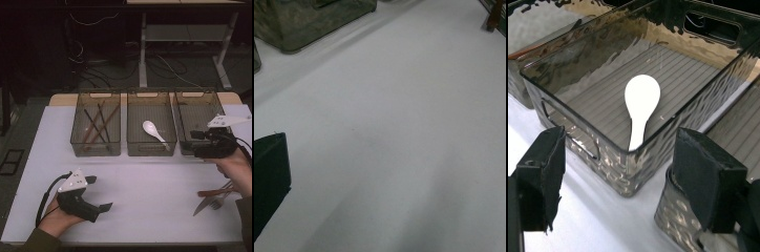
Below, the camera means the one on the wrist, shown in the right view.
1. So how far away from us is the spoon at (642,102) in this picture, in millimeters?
~278 mm
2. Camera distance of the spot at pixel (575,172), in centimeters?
~22.9 cm
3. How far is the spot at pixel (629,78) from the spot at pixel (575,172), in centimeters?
~16.6 cm
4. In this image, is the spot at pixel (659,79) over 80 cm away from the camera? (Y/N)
N
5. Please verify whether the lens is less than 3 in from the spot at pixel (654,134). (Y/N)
N
